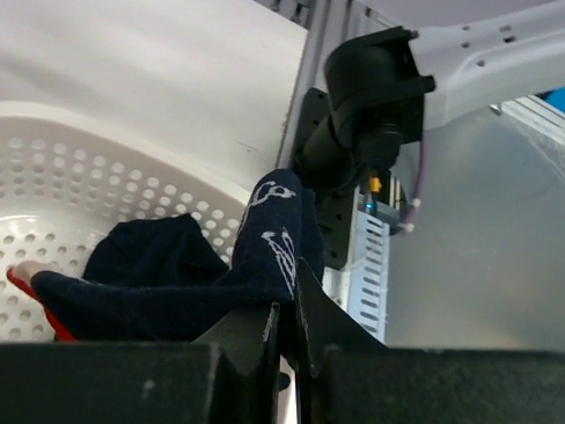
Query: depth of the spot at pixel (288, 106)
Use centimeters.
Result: Close to 47.8 centimeters.
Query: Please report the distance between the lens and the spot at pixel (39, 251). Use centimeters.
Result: Around 30.3 centimeters.
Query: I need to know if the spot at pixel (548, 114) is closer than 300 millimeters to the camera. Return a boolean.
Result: false
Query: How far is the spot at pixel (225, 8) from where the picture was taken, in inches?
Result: The spot at pixel (225, 8) sits about 19.9 inches away.
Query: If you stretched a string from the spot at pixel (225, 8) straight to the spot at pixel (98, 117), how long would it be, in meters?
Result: Just about 0.216 meters.
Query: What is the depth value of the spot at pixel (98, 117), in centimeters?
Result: Approximately 37.4 centimeters.
